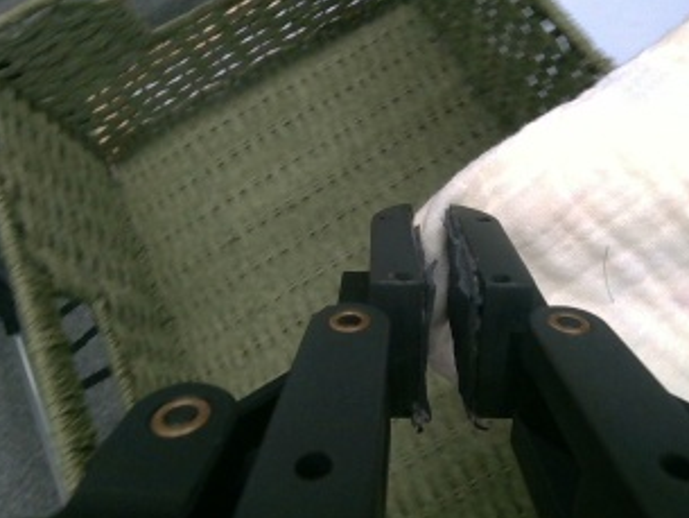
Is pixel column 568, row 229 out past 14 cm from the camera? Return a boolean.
false
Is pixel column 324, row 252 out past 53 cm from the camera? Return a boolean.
false
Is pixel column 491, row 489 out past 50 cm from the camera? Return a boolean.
false
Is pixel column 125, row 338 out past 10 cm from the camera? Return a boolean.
true
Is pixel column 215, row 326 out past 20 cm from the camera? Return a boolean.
true
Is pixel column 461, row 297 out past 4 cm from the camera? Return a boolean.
true
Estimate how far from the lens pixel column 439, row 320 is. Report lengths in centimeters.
roughly 10.8 cm
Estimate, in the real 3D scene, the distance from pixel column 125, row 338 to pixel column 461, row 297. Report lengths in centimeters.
roughly 23.0 cm
